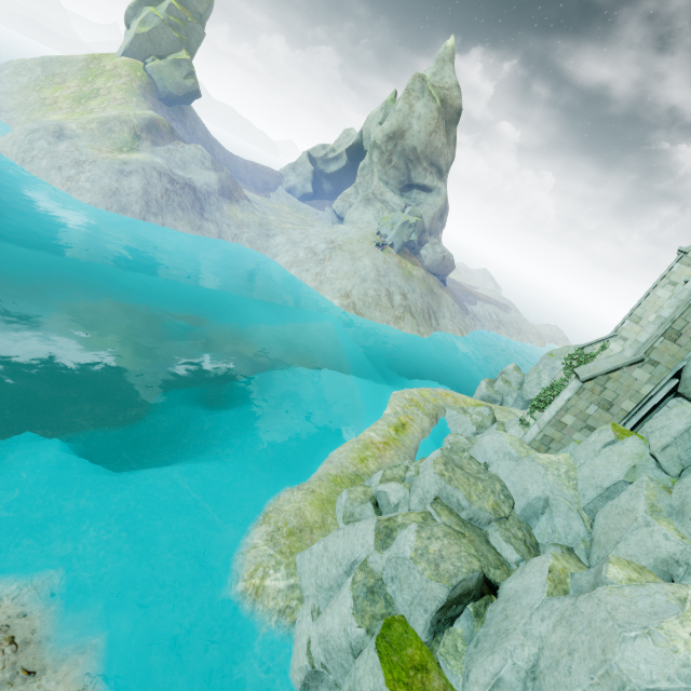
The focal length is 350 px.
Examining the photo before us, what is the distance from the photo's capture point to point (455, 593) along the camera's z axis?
27.3ft

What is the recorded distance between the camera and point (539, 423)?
14820 millimetres

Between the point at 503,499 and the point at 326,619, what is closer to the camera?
the point at 326,619

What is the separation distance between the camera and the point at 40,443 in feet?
41.0

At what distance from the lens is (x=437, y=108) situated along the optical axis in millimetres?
48156

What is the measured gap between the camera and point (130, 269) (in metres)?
29.5

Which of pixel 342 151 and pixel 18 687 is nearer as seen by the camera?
pixel 18 687

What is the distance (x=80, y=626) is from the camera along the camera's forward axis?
28.3 feet

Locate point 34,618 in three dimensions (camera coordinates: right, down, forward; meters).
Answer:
(-7.38, 6.46, 8.19)

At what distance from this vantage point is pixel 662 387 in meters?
12.6

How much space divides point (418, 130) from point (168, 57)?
3786 cm

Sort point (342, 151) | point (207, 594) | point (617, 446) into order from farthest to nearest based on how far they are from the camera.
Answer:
point (342, 151)
point (617, 446)
point (207, 594)

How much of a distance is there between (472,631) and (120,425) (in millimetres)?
18174

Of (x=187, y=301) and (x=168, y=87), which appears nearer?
(x=187, y=301)

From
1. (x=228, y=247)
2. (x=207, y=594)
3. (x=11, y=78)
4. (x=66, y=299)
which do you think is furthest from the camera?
(x=11, y=78)

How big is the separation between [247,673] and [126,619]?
3580mm

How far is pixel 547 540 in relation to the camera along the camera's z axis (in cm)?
1144

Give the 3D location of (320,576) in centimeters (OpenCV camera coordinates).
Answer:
(-78, 707, 1060)

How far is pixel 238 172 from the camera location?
199ft

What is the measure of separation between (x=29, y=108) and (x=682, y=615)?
6594 cm

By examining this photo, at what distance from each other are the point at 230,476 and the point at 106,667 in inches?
253

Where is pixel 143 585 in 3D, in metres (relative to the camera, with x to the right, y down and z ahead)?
(-5.80, 6.89, 9.91)

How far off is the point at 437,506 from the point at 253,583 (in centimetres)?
628
